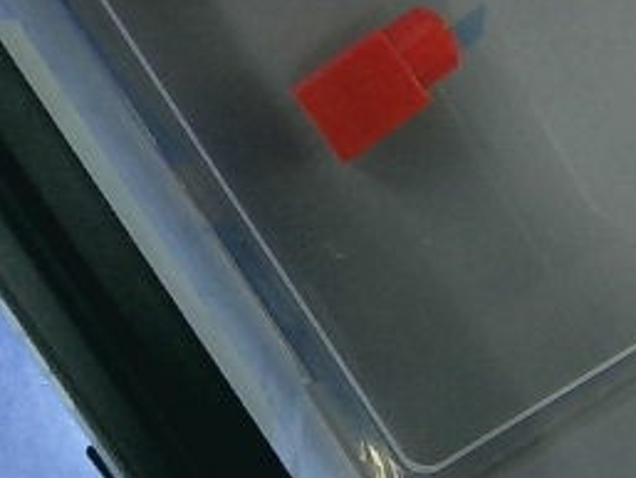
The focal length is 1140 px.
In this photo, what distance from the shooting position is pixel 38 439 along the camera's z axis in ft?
1.478

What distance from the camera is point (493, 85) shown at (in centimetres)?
43.3

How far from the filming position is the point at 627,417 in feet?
1.522

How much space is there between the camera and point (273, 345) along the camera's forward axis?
442mm

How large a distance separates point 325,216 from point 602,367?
12.2cm

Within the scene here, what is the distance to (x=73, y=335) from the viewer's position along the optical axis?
0.265 meters

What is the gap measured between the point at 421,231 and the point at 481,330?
45 mm

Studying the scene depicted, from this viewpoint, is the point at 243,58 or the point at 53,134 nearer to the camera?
the point at 53,134

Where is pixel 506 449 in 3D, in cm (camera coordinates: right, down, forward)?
(7.2, 8.1, 46.3)

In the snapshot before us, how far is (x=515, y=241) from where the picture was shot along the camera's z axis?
1.464 ft

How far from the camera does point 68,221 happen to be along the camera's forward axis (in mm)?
266

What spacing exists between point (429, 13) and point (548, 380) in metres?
0.153

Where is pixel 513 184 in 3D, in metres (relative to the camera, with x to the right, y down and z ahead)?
(0.073, -0.021, 0.442)

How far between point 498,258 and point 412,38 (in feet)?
0.324

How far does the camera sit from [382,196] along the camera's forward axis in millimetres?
439

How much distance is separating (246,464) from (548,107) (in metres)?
0.213

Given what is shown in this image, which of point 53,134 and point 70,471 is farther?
point 70,471

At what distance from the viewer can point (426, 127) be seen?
0.435 metres

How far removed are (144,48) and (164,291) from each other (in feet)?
0.557

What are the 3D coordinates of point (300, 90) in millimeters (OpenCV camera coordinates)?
(-6, -51, 393)

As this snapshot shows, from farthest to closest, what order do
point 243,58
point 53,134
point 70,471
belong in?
point 70,471 > point 243,58 > point 53,134

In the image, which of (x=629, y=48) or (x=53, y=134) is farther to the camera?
(x=629, y=48)

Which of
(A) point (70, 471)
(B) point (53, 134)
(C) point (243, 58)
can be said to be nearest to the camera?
(B) point (53, 134)
